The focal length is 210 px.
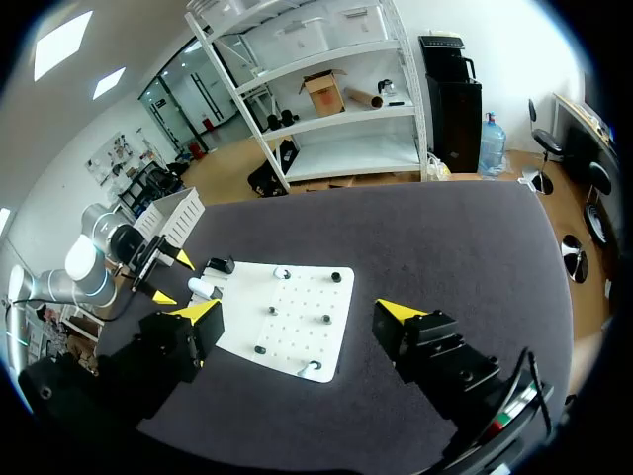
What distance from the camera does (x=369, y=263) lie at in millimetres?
288

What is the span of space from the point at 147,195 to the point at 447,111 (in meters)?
3.90

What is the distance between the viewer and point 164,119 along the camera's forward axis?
119.97 inches

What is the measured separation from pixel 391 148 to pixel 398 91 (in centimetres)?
47.4

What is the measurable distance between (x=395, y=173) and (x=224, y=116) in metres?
3.37

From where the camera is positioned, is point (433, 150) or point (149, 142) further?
point (149, 142)

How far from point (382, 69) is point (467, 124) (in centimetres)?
71.1

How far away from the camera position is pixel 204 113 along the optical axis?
131.04 inches

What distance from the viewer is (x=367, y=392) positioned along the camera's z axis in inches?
6.94

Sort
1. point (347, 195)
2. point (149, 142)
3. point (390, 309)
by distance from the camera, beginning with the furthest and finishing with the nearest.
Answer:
point (149, 142) → point (347, 195) → point (390, 309)

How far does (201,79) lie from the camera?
270.1 cm

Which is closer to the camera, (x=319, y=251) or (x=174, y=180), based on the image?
(x=319, y=251)

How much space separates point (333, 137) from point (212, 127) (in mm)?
3259

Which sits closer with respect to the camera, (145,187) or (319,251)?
(319,251)

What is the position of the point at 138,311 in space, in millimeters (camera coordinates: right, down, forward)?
(-450, 219, 406)

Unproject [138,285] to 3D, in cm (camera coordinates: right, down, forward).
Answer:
(-31.0, 10.3, 29.3)

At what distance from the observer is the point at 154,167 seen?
2.32m

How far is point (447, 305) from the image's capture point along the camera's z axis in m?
0.20

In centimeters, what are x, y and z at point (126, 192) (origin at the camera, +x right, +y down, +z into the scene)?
(-312.2, -67.4, 263.3)

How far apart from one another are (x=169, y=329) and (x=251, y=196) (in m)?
2.05

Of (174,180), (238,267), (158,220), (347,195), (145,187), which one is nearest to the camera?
(238,267)

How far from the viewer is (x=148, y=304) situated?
0.41 m

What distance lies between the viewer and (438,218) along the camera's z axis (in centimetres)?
28.6
